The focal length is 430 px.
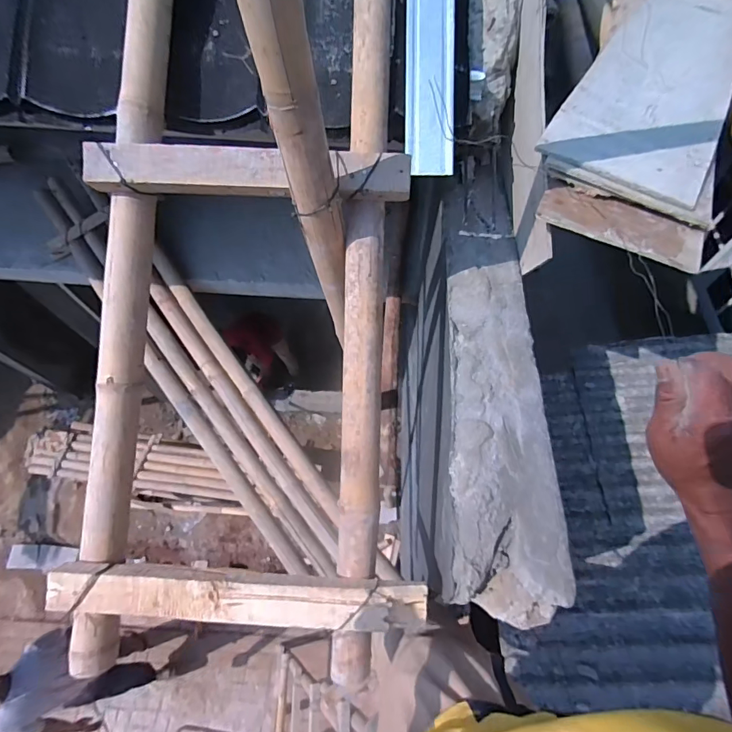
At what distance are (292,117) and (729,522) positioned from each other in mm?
539

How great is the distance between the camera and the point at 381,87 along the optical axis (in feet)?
2.062

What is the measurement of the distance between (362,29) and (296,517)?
119.9cm

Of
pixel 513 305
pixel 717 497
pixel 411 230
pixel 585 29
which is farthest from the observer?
pixel 411 230

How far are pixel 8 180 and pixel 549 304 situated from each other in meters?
1.933

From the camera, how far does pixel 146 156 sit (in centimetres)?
61.0

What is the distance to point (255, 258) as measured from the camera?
5.060 feet

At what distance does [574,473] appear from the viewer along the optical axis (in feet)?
3.817

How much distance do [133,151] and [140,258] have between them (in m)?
0.145

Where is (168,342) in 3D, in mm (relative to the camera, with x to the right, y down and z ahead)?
(-641, -80, 1476)

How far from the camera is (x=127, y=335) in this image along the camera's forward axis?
2.193ft

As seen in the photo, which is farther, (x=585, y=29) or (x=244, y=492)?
(x=244, y=492)

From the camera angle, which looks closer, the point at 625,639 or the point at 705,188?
the point at 705,188

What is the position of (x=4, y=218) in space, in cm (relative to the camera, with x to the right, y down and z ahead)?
(-125.5, -51.8, 161.7)

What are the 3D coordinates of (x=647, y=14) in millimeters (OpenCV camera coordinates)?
(584, -728, 831)

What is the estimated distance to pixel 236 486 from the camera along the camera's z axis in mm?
1317

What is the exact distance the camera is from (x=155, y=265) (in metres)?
1.512

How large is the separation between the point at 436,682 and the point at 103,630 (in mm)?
478

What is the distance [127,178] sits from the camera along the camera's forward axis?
61.4 centimetres

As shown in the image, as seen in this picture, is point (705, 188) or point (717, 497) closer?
point (717, 497)

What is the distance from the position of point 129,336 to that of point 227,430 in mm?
779

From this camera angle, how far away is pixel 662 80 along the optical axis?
2.280ft

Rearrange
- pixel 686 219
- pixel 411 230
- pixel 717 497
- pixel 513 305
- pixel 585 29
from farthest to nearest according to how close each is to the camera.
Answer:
1. pixel 411 230
2. pixel 585 29
3. pixel 513 305
4. pixel 686 219
5. pixel 717 497
